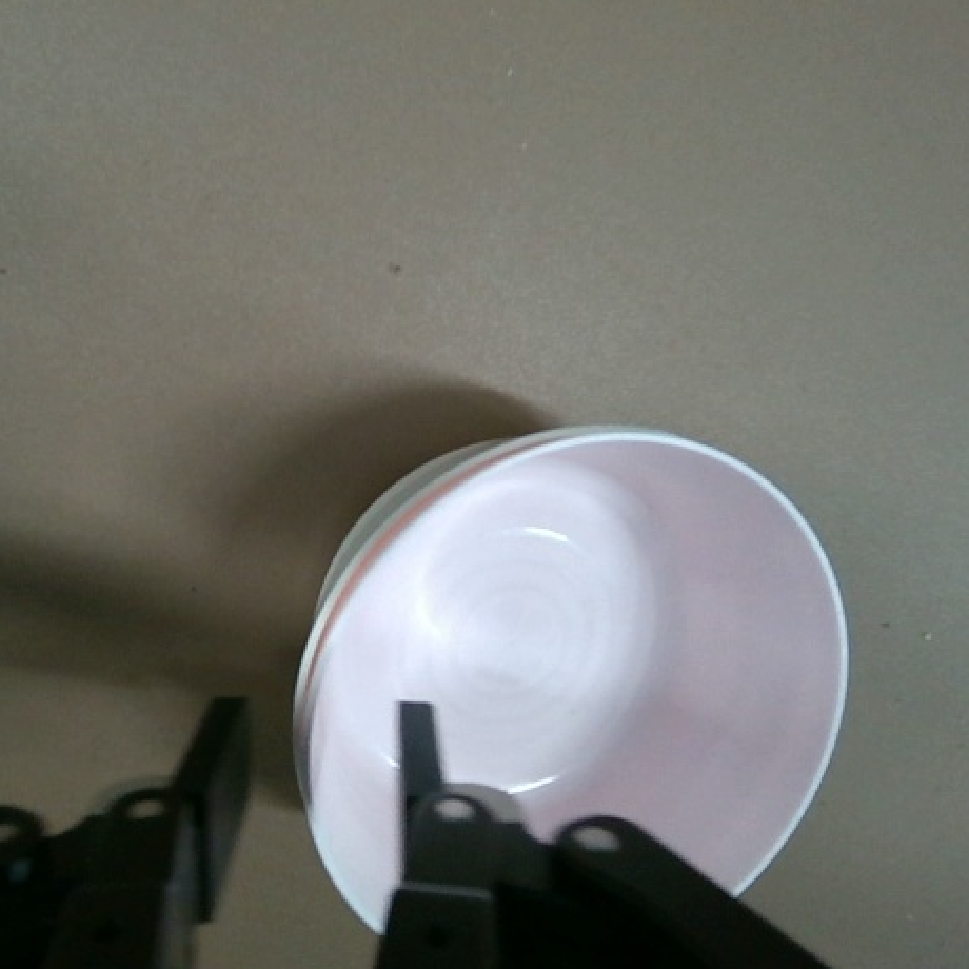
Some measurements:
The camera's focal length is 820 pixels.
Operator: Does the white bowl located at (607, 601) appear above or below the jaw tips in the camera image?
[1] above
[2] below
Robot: 1
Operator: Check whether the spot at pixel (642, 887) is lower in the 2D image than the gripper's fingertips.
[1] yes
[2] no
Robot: 1
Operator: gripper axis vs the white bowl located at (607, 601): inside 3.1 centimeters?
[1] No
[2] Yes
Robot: 1
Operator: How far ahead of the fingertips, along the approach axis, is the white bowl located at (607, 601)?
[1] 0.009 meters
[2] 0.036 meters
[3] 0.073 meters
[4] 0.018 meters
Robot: 2
